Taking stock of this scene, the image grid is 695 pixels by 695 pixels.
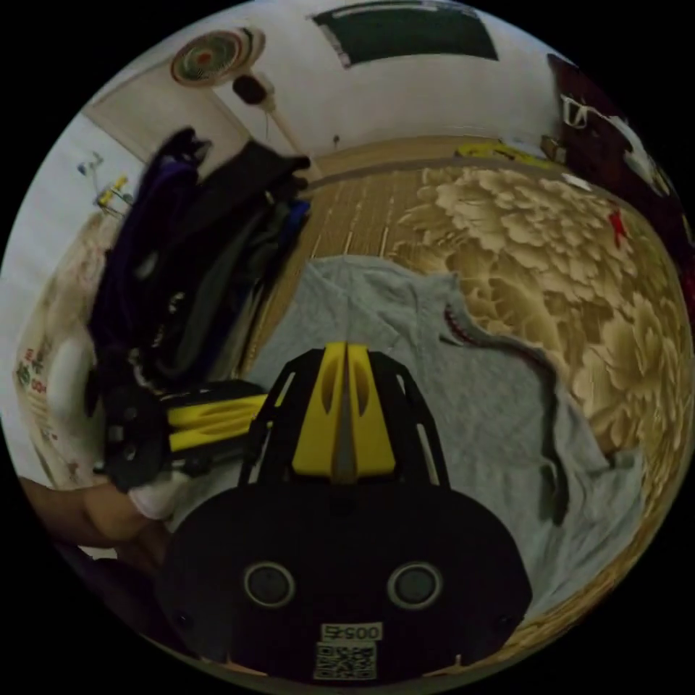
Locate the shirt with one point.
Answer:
(464, 427)

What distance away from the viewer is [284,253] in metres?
0.395

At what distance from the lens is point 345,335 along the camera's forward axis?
0.270 meters

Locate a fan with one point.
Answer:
(207, 57)
